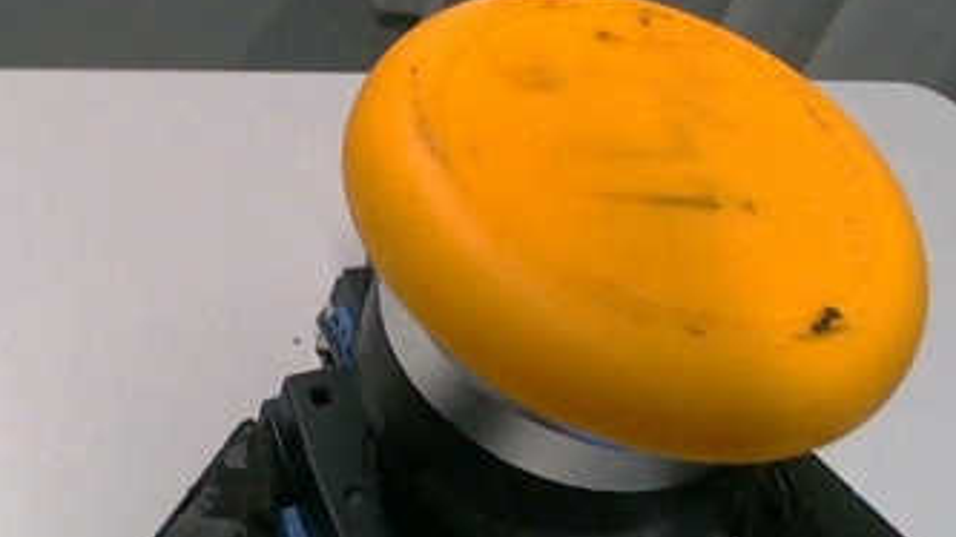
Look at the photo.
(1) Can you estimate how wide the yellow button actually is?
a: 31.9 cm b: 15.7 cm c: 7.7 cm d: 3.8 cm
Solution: d
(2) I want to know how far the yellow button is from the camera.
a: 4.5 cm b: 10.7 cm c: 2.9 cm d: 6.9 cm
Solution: d
